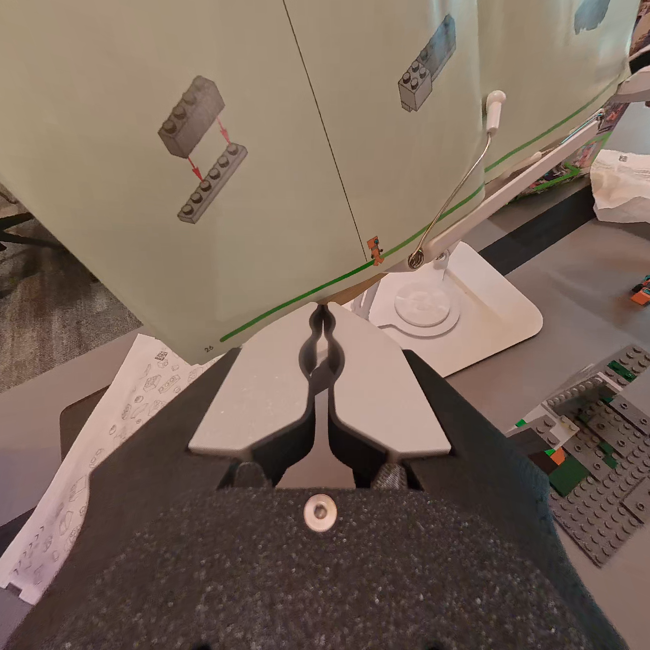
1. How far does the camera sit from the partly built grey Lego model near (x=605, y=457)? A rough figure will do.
~0.23 m
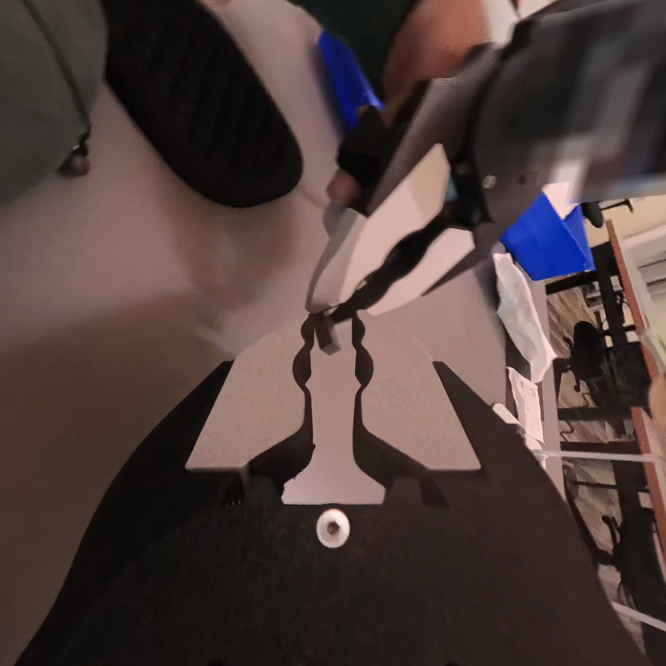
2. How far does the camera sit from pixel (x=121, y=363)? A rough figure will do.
~0.16 m
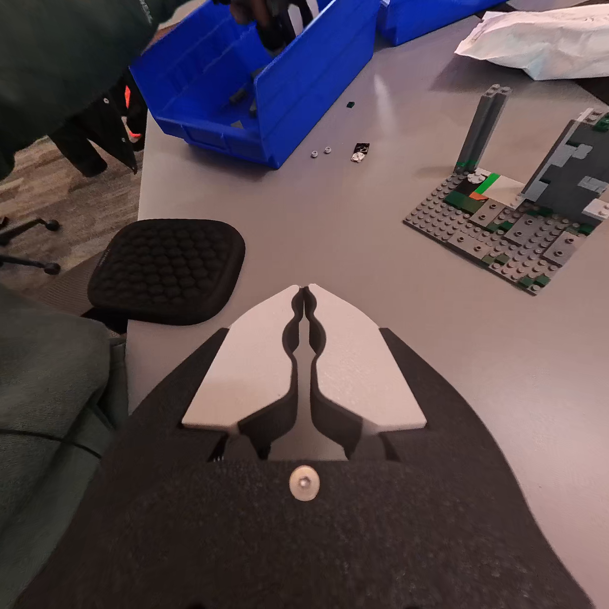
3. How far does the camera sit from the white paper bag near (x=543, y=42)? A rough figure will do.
~0.27 m
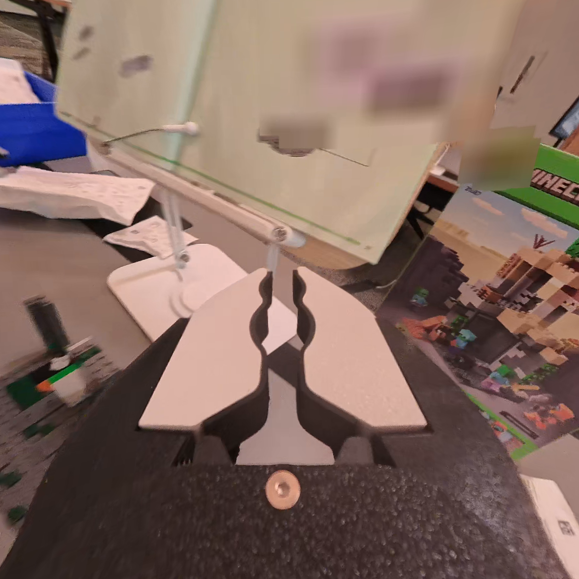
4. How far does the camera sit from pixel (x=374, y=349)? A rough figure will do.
~0.08 m
